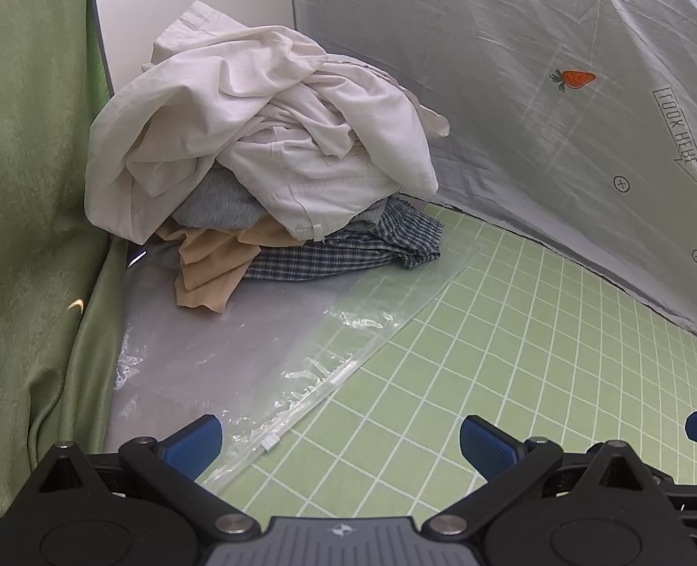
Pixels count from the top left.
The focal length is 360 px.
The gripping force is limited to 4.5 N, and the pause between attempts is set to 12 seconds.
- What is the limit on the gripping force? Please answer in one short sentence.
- The gripping force is limited to 4.5 N.
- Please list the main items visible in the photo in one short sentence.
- A pile of garments, a clear plastic bag, a grid-patterned surface, a printed sheet, a green curtain and a gripper are visible.
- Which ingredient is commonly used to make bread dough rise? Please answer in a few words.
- Yeast is commonly used.
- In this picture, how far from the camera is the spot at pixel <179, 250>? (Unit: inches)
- about 14.8 inches
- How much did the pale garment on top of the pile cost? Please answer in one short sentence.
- The price of the garment cannot be determined from the photo.
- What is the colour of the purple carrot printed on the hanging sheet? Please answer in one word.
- Orange.
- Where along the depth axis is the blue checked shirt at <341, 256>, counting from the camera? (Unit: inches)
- about 17.4 inches
